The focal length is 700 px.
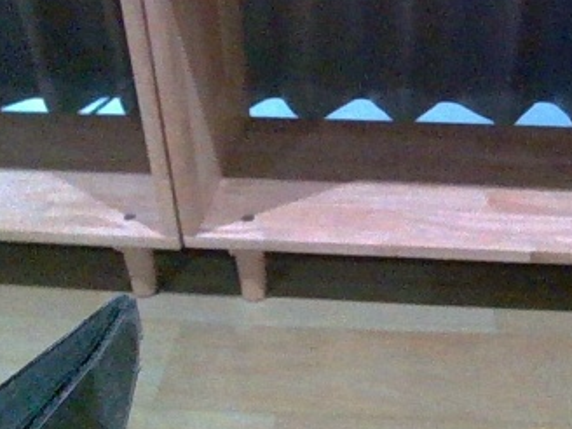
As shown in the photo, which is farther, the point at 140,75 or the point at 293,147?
the point at 293,147

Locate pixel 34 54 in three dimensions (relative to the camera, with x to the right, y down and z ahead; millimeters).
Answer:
(-347, -223, 990)

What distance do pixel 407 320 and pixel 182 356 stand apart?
266 mm

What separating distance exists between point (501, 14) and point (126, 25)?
1.629ft

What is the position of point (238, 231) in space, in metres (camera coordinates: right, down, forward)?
(-0.055, 0.018, 0.837)

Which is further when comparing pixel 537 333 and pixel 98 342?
pixel 537 333

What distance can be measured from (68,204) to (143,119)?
20.8cm

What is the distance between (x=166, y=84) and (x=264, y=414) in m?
0.359

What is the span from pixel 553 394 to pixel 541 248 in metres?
0.162

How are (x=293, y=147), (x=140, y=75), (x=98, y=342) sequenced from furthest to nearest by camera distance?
(x=293, y=147)
(x=140, y=75)
(x=98, y=342)

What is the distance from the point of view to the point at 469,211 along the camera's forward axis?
83.8 centimetres

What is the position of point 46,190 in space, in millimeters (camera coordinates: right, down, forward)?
(-302, -32, 917)

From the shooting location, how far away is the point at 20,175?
94.7 cm

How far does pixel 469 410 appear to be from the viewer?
739 mm

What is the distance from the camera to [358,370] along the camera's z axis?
791mm

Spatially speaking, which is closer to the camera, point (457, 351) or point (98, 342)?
point (98, 342)

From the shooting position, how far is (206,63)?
0.815 m

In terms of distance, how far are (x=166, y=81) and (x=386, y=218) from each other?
31.2cm

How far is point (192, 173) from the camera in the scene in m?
0.820

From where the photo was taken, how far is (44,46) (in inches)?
38.78

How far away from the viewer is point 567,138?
92.0 cm

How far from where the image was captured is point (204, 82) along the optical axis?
81.7cm

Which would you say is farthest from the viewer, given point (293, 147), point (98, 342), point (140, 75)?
point (293, 147)
